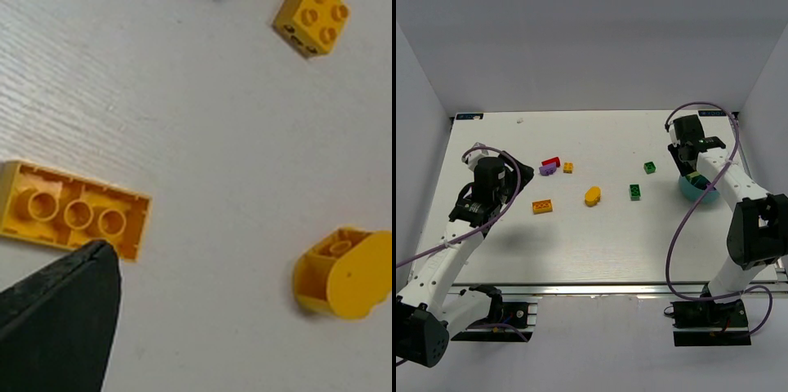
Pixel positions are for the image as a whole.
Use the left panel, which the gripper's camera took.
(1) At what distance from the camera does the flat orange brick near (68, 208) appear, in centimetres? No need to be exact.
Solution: approximately 32 centimetres
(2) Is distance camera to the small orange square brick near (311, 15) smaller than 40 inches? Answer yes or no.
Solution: yes
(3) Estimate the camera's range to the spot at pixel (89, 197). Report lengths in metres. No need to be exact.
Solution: approximately 0.33 metres
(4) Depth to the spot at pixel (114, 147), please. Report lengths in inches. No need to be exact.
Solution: approximately 14 inches
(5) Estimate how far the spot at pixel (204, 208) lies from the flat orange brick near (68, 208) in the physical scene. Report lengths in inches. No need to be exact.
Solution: approximately 3 inches
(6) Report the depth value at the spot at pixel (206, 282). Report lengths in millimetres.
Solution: approximately 374 millimetres
